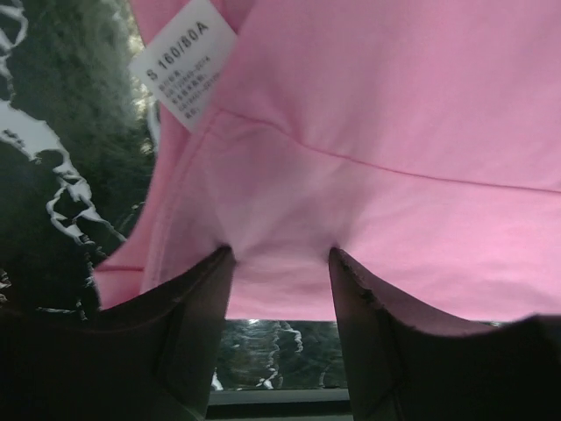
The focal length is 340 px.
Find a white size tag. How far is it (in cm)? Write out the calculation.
Location: (183, 61)
Endpoints: (158, 99), (230, 27)
Size in pixels = √((230 - 158)² + (99 - 27)²) = 102 px
Actual size ≈ 3.1 cm
Depth = focal length × actual size / size in pixels = 340 × 3.1 / 102 = 10.3 cm
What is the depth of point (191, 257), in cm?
14.0
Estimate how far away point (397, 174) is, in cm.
13.0
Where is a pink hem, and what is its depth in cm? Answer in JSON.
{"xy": [394, 114], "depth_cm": 11.5}
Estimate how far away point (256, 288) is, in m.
0.162
